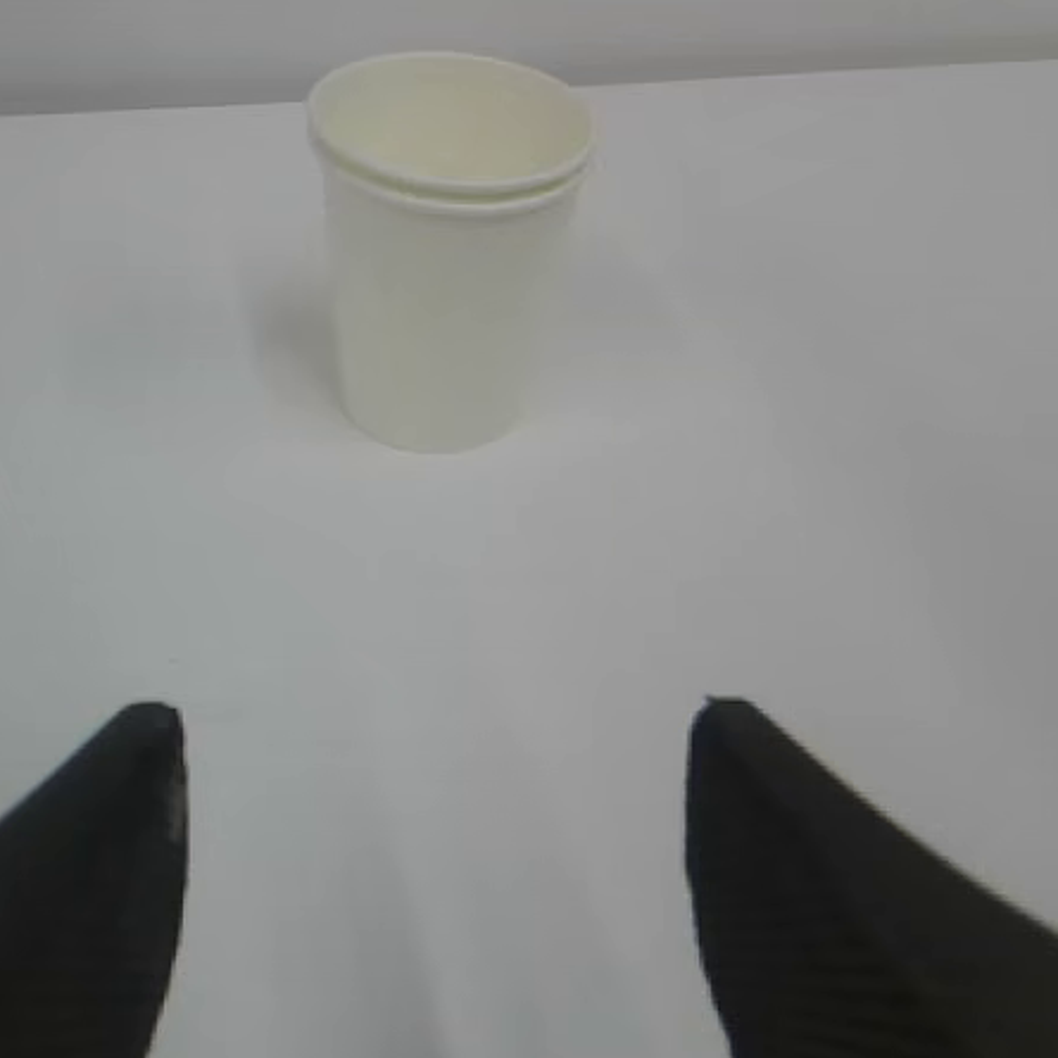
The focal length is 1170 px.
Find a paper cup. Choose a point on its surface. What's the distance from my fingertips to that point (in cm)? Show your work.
Where the fingertips would meet: pixel (438, 787), depth: about 12.0 cm
Paper cup: pixel (448, 246), depth: about 27.3 cm
Forward = object depth - fingertip depth = 27.3 - 12.0 = 15.3 cm
Right of the fingertips: about 0.5 cm
Down from the fingertips: about -8.6 cm
Distance = sqrt(forward^2 + right^2 + down^2) = sqrt(15.3^2 + 0.5^2 + (-8.6)^2) = 17.6 cm
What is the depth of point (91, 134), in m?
0.454
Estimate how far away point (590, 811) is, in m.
0.240
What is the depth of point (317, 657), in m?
0.267
